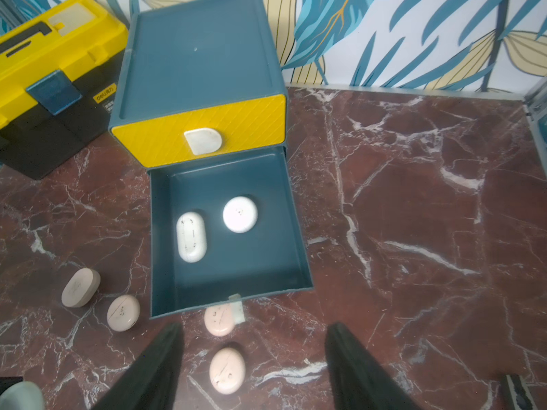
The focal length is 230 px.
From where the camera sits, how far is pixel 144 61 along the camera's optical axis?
0.266 metres

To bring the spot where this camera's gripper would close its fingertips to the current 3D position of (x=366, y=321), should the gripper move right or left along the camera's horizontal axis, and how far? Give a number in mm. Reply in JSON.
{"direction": "right", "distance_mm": 141}

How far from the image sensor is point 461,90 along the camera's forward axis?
0.547 metres

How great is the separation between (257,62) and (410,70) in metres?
0.432

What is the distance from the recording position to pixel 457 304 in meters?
0.358

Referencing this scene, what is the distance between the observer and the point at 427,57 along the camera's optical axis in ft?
1.639

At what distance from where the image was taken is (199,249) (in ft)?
1.008

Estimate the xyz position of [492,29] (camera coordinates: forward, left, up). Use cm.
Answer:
(45.0, -38.9, 29.4)

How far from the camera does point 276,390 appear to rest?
0.318 m

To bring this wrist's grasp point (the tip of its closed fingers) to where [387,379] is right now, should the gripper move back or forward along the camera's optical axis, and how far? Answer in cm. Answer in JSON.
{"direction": "back", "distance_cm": 2.6}

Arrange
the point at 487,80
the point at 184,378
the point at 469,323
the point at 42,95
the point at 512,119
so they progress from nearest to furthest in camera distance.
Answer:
the point at 184,378 → the point at 469,323 → the point at 42,95 → the point at 512,119 → the point at 487,80

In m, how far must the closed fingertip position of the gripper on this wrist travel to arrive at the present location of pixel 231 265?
0.231

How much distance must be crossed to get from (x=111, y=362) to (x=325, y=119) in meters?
0.559

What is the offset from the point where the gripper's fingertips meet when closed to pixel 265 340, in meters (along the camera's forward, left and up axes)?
(0.247, 0.005, -0.136)

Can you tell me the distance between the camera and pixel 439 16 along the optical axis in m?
0.441

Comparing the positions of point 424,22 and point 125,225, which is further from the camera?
point 424,22

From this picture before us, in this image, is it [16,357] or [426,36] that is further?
[426,36]

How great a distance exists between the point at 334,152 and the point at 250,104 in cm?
27.8

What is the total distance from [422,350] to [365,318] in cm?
7.5

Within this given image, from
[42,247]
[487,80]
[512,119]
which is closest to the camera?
[42,247]

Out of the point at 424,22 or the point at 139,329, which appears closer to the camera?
the point at 139,329

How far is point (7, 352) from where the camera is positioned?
33.8 cm

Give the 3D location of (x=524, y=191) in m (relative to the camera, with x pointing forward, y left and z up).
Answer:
(0.426, -0.414, 0.021)

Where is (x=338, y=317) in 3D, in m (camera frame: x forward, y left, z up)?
(0.353, -0.093, -0.155)

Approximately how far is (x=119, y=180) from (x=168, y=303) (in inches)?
12.27

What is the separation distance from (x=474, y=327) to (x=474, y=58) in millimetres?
466

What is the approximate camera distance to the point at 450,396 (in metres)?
0.316
